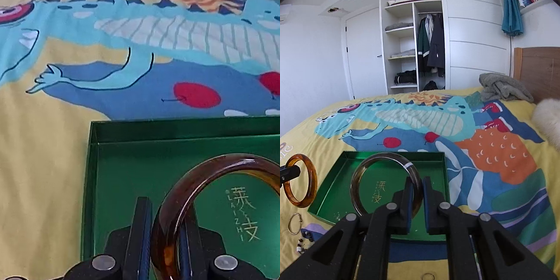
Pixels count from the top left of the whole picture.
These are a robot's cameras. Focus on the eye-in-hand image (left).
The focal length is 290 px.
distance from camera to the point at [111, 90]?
41.4 cm.

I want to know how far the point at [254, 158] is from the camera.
11.7 cm.

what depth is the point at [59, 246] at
24.5 cm.

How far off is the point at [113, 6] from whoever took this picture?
70.5 cm.

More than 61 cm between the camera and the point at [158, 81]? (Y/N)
N.

